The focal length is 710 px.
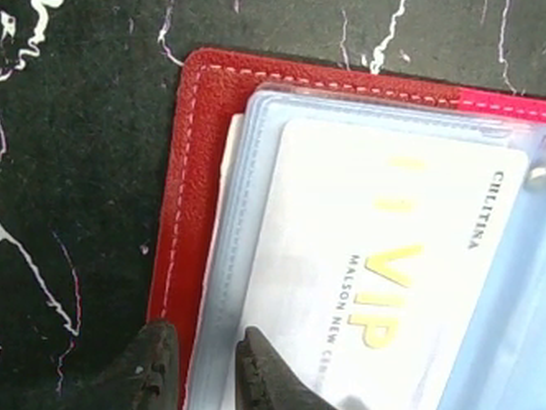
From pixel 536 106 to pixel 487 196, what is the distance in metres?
0.022

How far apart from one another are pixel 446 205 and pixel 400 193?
1.1cm

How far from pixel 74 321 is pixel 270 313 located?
0.045m

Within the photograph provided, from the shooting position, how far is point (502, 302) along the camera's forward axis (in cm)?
16.8

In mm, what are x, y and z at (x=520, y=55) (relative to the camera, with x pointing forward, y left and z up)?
(155, -51, 31)

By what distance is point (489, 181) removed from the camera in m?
0.156

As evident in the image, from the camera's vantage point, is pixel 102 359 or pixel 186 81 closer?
pixel 186 81

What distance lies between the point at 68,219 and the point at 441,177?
8.0 centimetres

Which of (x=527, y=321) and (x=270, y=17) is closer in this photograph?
(x=270, y=17)

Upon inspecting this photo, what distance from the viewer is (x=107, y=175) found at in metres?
0.149

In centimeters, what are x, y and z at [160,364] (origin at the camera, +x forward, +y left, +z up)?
(12.0, 1.9, -2.7)

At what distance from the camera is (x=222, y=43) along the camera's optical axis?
14.3cm

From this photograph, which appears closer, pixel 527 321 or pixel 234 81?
pixel 234 81

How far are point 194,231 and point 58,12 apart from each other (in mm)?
52

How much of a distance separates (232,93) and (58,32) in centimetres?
3.6

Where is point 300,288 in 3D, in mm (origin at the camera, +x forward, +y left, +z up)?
(155, -6, -18)

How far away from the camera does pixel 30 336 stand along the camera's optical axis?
0.159 meters

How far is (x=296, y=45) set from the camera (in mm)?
146

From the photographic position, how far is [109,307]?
160 mm

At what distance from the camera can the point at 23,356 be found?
0.161m

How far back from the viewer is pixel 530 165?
15.7 centimetres
